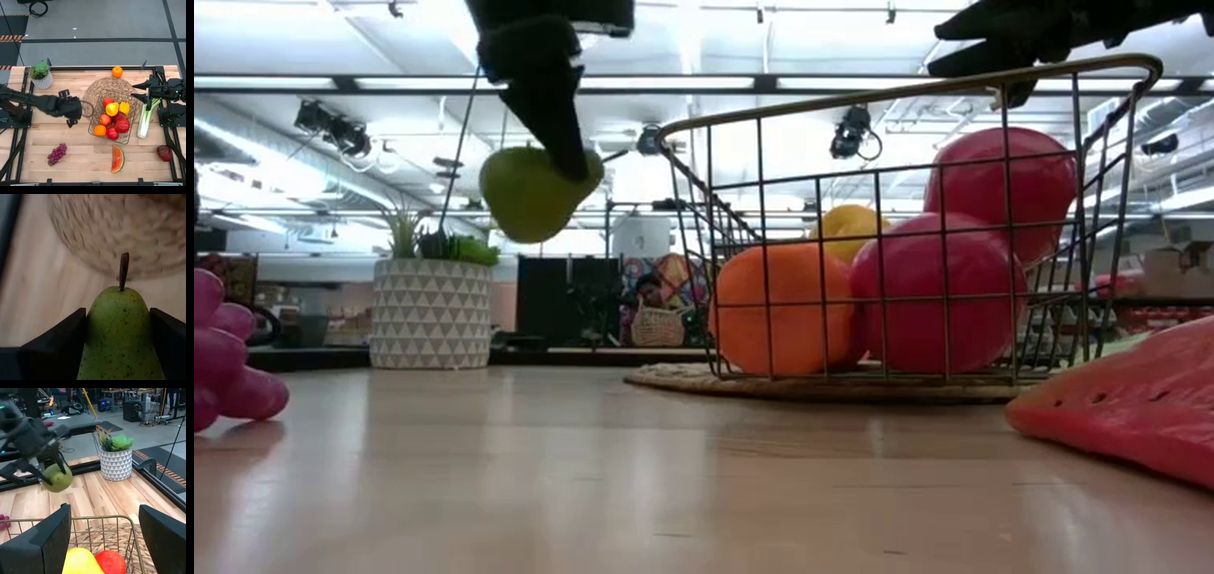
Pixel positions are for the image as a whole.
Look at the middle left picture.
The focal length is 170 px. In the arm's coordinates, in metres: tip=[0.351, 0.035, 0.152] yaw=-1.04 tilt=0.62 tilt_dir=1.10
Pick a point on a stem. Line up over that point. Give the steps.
Stem: pixel (123, 272)
Where the gripper would land: (120, 317)
Error right in the image ≈ 0.005 m
Error up in the image ≈ 0.027 m
Image right, in the arm's axes = (cos(yaw), sin(yaw)) = (cos(-1.04), sin(-1.04)) = (0.506, -0.862)
Image up, in the arm's axes = (-sin(yaw), cos(yaw)) = (0.862, 0.506)
Move = error right × image right + error up × image up = 0.005 × (0.506, -0.862) + 0.027 × (0.862, 0.506) = (0.026, 0.009) m
Goal = tip + move = (0.351, 0.035) + (0.026, 0.009) = (0.377, 0.044) m
Distance to move = √(0.026² + 0.009²) = 0.028 m
Already lined up (within 0.02 m)? 0.028 ≥ 0.02, so no
